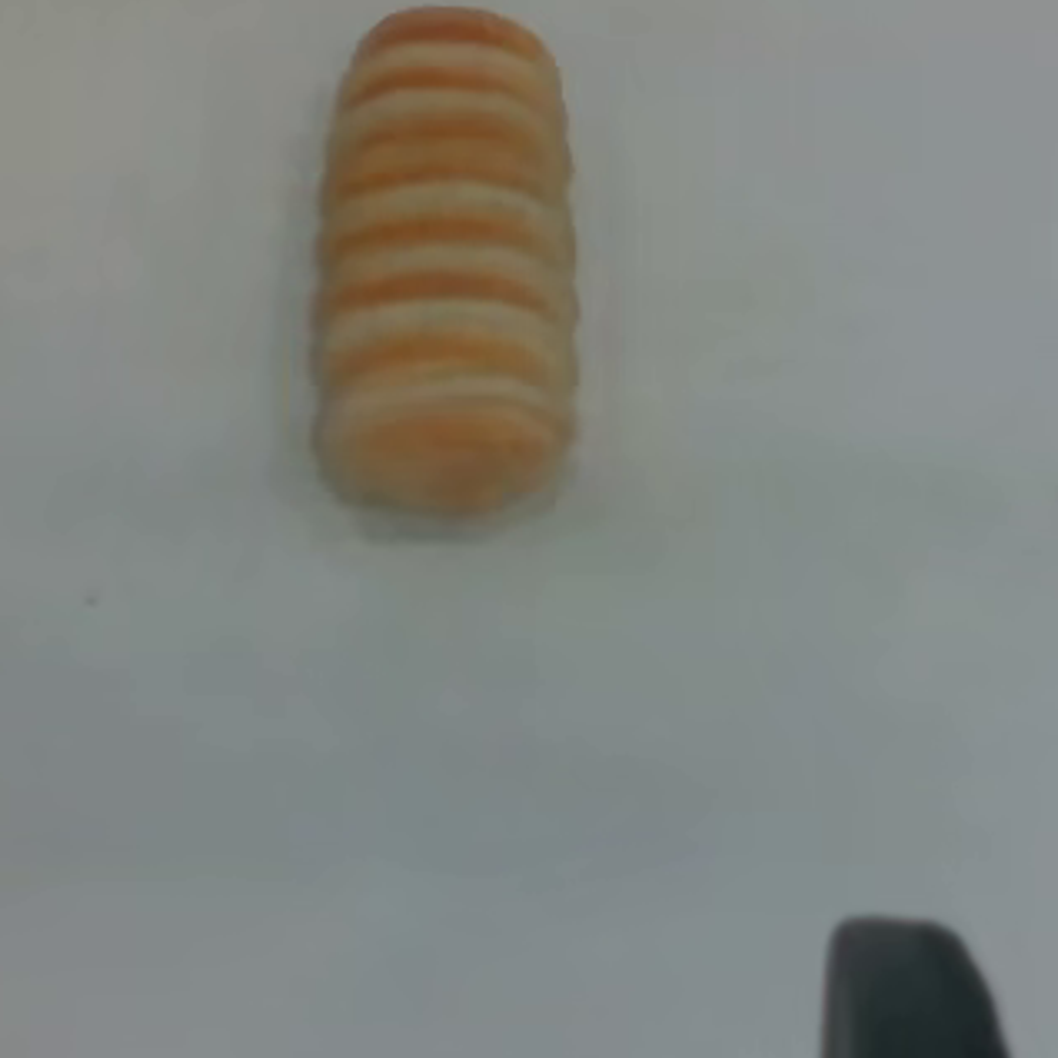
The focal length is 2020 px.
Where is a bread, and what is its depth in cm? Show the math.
Position in the image: (450, 261)
Endpoints: (317, 266), (577, 266)
Apparent size = 577 - 317 = 260 px
Real size ≈ 6.3 cm
Distance from the camera = focal length * real size / apparent size = 2020 * 6.3 / 260 = 48.9 cm
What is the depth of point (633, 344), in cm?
51.5
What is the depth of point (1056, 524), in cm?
49.4
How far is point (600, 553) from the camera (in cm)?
48.2
